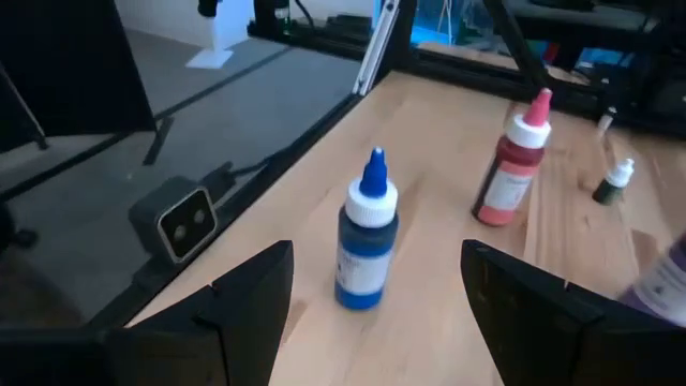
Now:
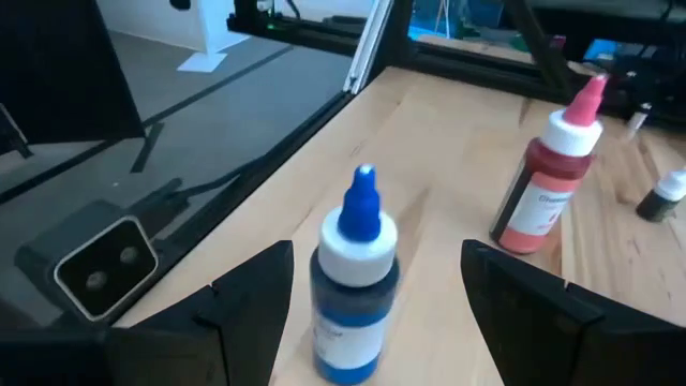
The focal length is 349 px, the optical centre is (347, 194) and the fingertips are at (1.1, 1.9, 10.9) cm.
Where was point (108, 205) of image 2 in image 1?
[184, 180]
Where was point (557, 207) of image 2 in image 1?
[521, 188]
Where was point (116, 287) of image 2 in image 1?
[191, 239]
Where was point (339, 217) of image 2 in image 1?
[360, 181]
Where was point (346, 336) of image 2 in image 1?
[362, 266]
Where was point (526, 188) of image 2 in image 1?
[496, 173]
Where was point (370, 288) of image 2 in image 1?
[379, 230]
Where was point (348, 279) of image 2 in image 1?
[364, 221]
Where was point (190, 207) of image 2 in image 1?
[235, 185]
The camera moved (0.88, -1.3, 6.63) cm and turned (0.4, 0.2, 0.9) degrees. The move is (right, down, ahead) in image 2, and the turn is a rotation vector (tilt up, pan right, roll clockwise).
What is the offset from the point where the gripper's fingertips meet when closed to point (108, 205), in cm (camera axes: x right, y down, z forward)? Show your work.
Match in image 1: (184, 180)
Lens distortion: small
With the camera's turn undone = (184, 180) rotated by (-0.4, -0.2, -0.9) degrees = (182, 185)
Shift in x = 182 - 108 = 74 px
Pixels from centre = 182 - 347 = -165 px
Depth = (focal length · move right - pixels from centre · move ahead) / shift = (349 · 0.88 - (-165) · 6.63) / 74 = (307.12 - (-1093.95)) / 74 = 1401.07 / 74 = 18.9 cm
Right of the camera ≈ -13.1 cm
Down from the camera ≈ 0.6 cm
Offset = (right, down, depth) - fingertips = (-13.1, 0.6, 18.9) - (1.1, 1.9, 10.9) = (-14.2, -1.3, 8.0) cm
Between the fingers? no
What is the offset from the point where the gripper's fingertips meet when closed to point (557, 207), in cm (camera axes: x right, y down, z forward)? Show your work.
Match in image 1: (521, 188)
Lens distortion: small
With the camera's turn undone = (521, 188) rotated by (-0.4, -0.2, -0.9) degrees = (519, 188)
Shift in x = 519 - 557 = -38 px
Pixels from centre = 519 - 347 = 172 px
Depth = (focal length · move right - pixels from centre · move ahead) / shift = (349 · 0.88 - 172 · 6.63) / (-38) = (307.12 - 1140.36) / (-38) = -833.24 / (-38) = 21.9 cm
Right of the camera = (x - centre x) · depth / focal length = (557 - 347) · 21.9 / 349 = 13.2 cm
Down from the camera = (y - centre y) · depth / focal length = (207 - 194) · 21.9 / 349 = 0.8 cm
Offset = (right, down, depth) - fingertips = (13.2, 0.8, 21.9) - (1.1, 1.9, 10.9) = (12.1, -1.1, 11.0) cm
Between the fingers? no
